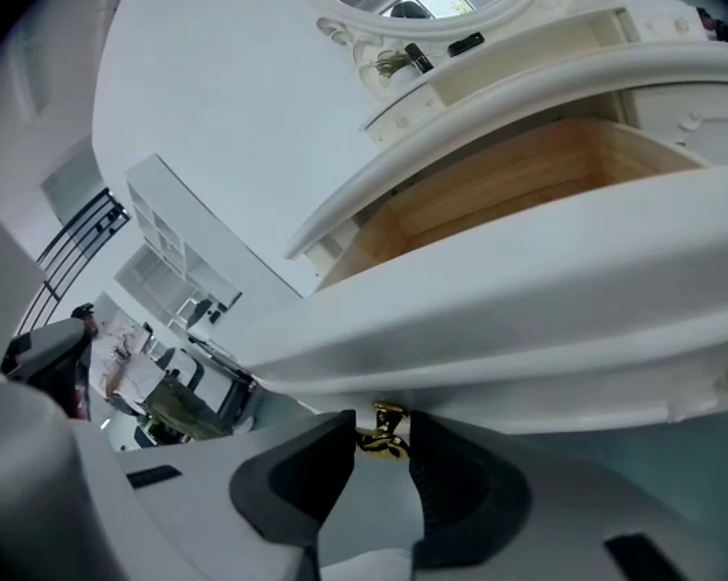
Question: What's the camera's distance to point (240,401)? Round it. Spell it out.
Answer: One hundred eighty-nine centimetres.

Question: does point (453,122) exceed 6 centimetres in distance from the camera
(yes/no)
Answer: Yes.

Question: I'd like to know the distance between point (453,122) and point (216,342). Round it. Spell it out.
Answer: One hundred thirty-five centimetres.

